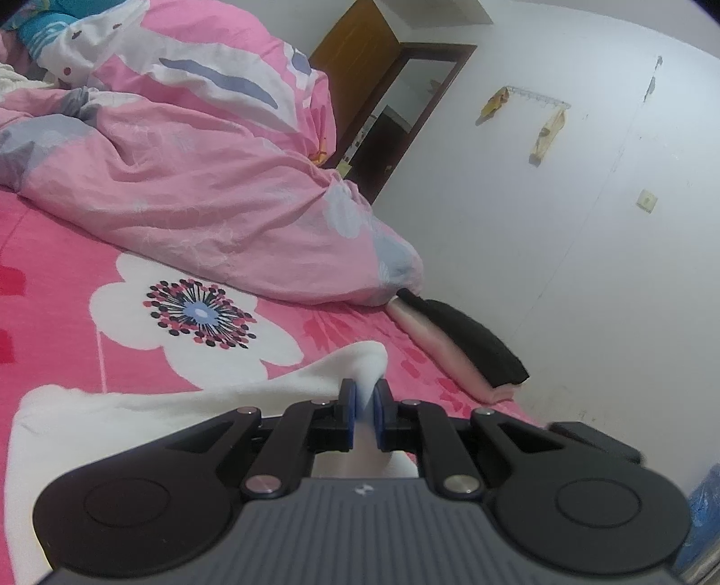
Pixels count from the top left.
[request] Say the depth of the surface at x=325, y=187.
a. 94 cm b. 57 cm c. 156 cm d. 257 cm
[reply] b
[request] Camera distance of the surface at x=341, y=137?
a. 73 cm b. 38 cm c. 138 cm d. 262 cm
[reply] d
[request] What is the direct line distance between the surface at x=281, y=120 and the surface at x=334, y=81?
a. 202 cm b. 94 cm c. 44 cm
[reply] a
[request] Tell me the distance from the viewpoint to the surface at x=120, y=124.
a. 36 cm b. 18 cm c. 74 cm d. 9 cm
[reply] a
[request] How far away does the surface at x=138, y=164 sit from the point where this was shot?
a. 202 cm b. 116 cm c. 66 cm d. 38 cm
[reply] d
[request] How far off is the surface at x=334, y=81 from whoever took this picture?
a. 212 cm b. 102 cm c. 23 cm d. 49 cm
[reply] a
[request] Give me the range from the camera to the surface at x=281, y=120.
a. 104 cm b. 61 cm
[reply] b
